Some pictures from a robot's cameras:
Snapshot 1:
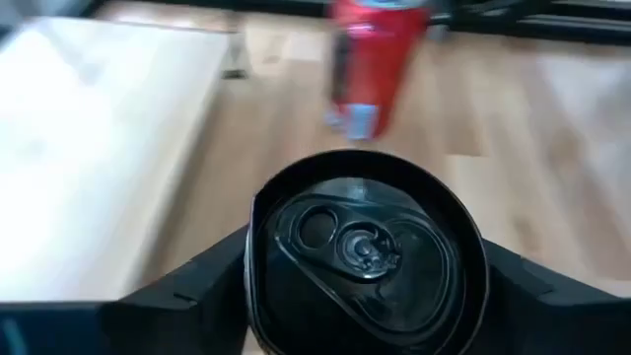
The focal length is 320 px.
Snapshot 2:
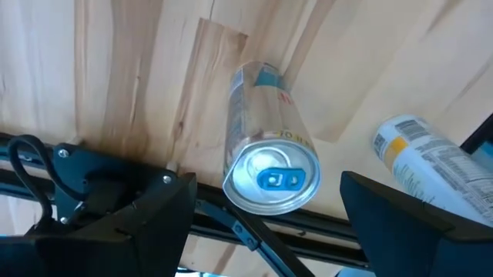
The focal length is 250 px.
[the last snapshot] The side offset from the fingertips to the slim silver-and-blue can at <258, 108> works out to 0.4 cm left.
